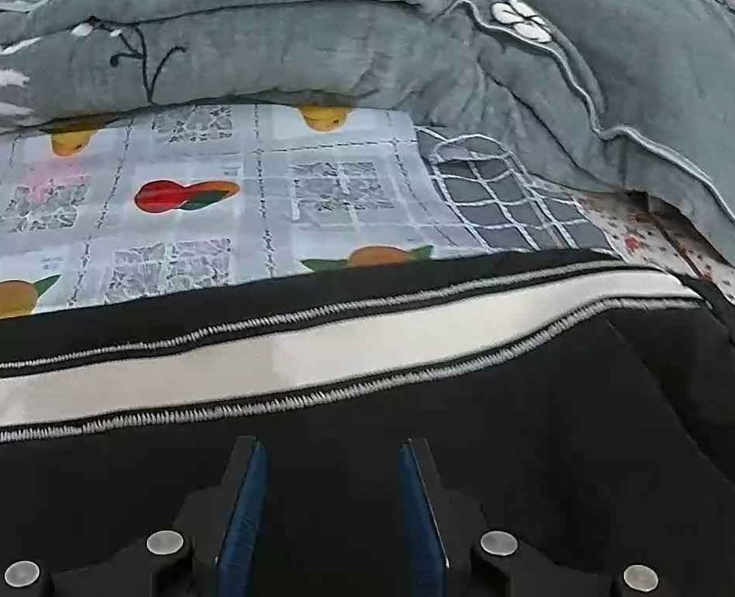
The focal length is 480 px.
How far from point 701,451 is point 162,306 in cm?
25.9

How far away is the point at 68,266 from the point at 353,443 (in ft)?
0.728

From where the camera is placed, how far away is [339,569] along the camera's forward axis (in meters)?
0.153

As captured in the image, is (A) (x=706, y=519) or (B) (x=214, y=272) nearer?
(A) (x=706, y=519)

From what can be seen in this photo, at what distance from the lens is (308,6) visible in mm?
363

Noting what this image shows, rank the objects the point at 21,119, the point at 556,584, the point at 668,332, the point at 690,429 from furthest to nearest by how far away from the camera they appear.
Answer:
1. the point at 21,119
2. the point at 668,332
3. the point at 690,429
4. the point at 556,584

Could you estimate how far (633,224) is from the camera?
16.64 inches

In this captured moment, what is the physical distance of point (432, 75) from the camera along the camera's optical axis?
1.363ft

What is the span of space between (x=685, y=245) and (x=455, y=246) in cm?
27.3

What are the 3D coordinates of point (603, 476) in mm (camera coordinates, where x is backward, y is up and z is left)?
(-171, -70, -98)

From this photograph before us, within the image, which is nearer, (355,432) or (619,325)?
(355,432)

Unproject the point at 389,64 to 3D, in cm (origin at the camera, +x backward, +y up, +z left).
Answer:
(-40.3, 21.3, -2.3)

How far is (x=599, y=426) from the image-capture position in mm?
184

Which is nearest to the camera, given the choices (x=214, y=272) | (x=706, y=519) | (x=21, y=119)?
(x=706, y=519)

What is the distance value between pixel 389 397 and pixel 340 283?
67 millimetres

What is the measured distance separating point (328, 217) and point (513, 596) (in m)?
0.306

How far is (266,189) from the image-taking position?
0.366 meters

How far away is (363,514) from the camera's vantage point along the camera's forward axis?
169 mm

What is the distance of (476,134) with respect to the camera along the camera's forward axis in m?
0.420

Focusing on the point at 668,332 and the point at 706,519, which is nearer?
the point at 706,519

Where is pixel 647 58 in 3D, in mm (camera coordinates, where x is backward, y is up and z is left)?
(-367, 234, -273)

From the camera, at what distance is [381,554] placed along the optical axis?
0.159 m

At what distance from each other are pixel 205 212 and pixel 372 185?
13.6 centimetres
